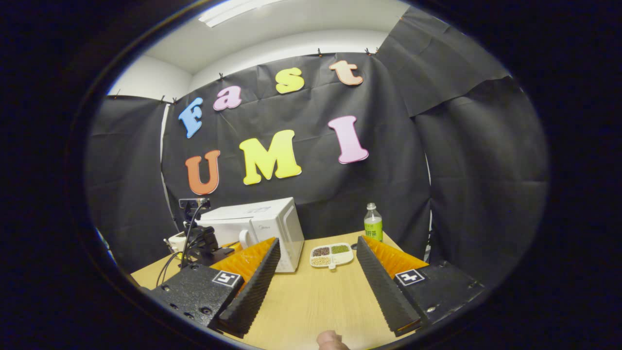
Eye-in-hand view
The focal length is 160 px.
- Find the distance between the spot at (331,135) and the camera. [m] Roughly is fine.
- Maybe 0.86 m.
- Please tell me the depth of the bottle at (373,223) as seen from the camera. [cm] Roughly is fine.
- The bottle at (373,223) sits about 48 cm away.
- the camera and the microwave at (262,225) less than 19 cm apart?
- No.
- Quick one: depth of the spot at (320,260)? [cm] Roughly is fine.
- Maybe 51 cm.
